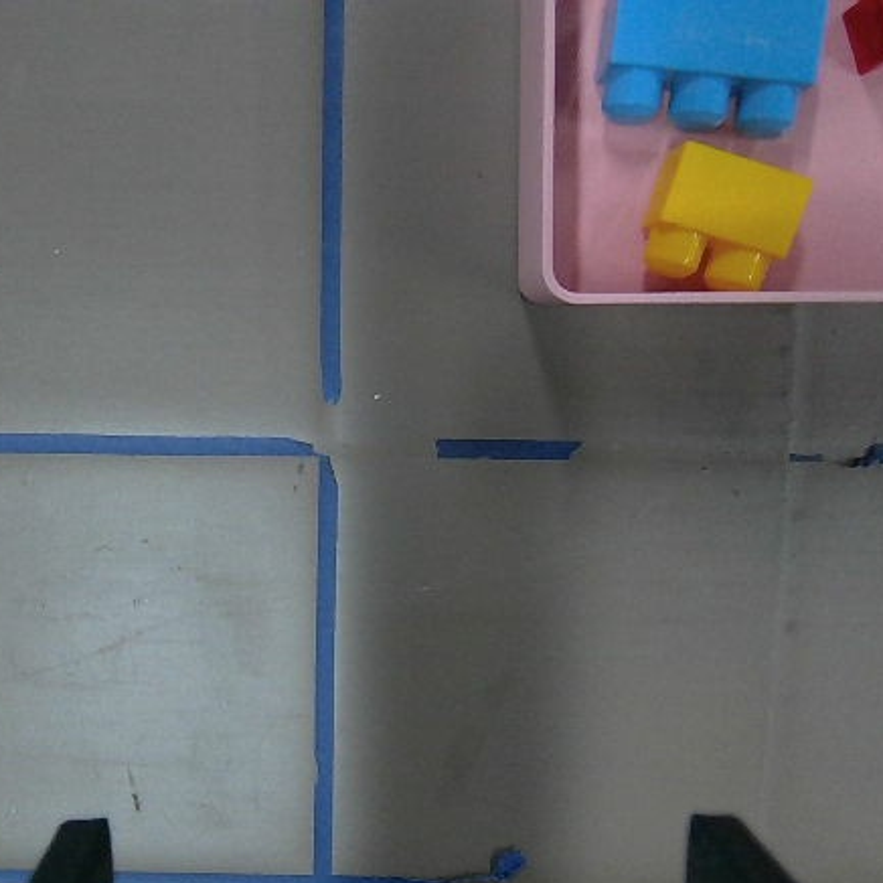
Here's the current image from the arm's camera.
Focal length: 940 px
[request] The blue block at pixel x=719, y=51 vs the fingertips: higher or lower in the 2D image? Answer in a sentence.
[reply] The blue block at pixel x=719, y=51 is higher in the 2D image.
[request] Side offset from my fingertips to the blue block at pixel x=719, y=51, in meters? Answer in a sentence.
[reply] The left/right gap between the gripper fingers and the blue block at pixel x=719, y=51 measures 0.165 m right.
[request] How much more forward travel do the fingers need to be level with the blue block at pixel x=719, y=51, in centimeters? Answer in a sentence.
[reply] The axial distance from the jaws to the blue block at pixel x=719, y=51 is 29.1 cm.
